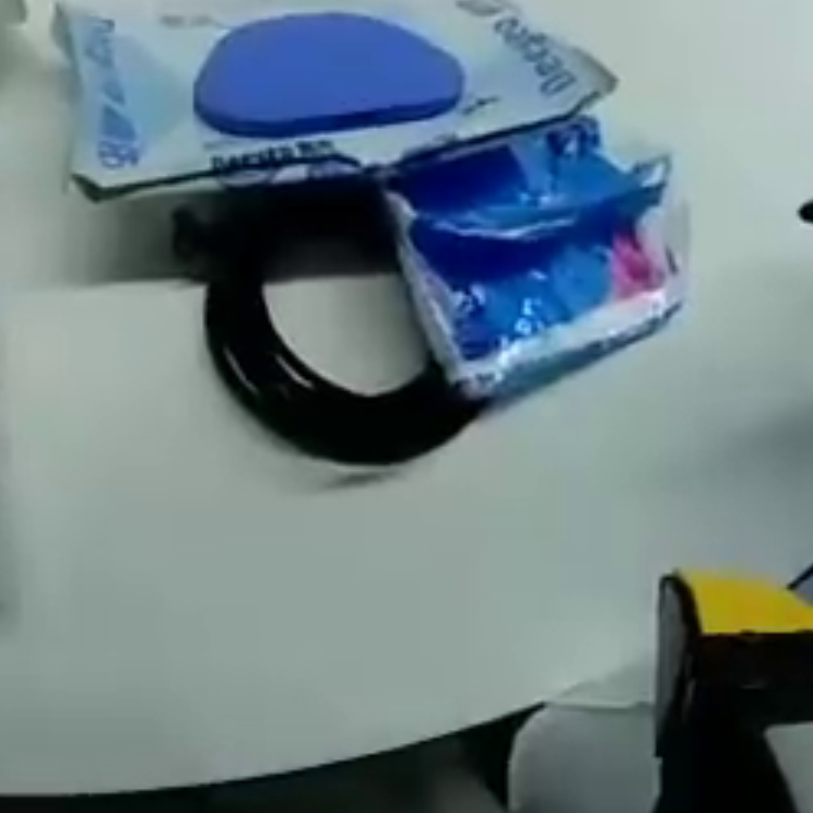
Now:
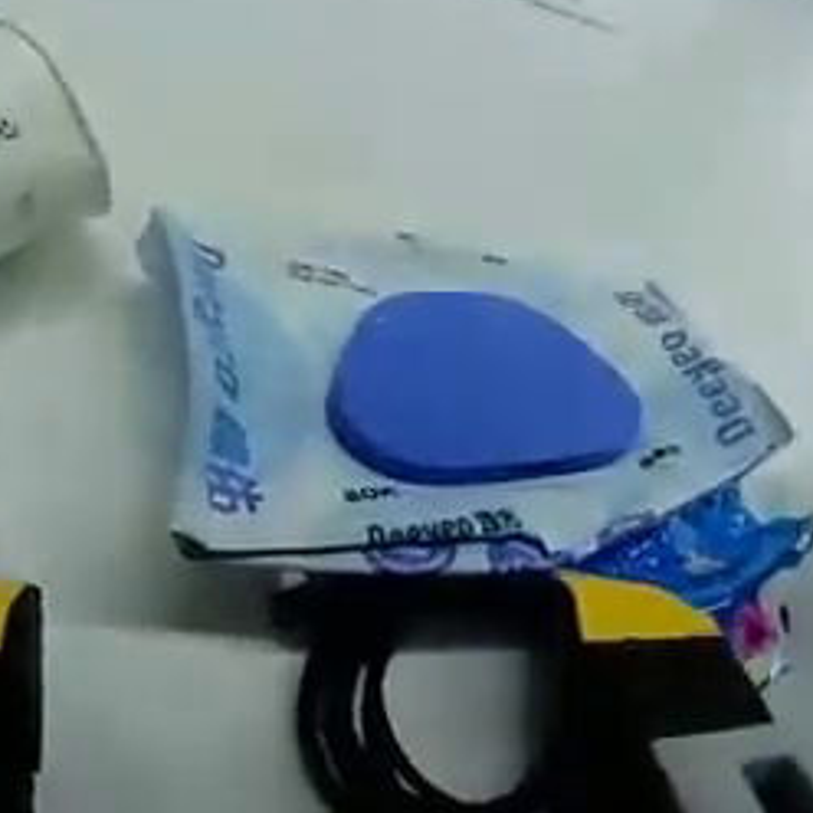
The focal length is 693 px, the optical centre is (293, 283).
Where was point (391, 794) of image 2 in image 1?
[291, 390]
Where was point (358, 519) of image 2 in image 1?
[208, 156]
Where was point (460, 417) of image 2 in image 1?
[294, 90]
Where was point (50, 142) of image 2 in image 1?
out of view
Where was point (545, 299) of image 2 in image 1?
[383, 10]
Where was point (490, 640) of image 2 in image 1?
[369, 269]
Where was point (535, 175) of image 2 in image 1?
out of view
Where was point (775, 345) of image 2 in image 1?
[651, 39]
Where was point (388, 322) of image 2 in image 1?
[240, 42]
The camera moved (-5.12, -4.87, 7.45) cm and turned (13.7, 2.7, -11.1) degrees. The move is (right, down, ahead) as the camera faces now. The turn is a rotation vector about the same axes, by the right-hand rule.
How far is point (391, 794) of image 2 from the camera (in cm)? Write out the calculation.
Match in image 1: (291, 390)
Lens distortion: too large to triangulate
Estimated depth ≈ 14.6 cm
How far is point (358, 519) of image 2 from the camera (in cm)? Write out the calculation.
Match in image 1: (208, 156)
Lens distortion: too large to triangulate
Estimated depth ≈ 15.7 cm
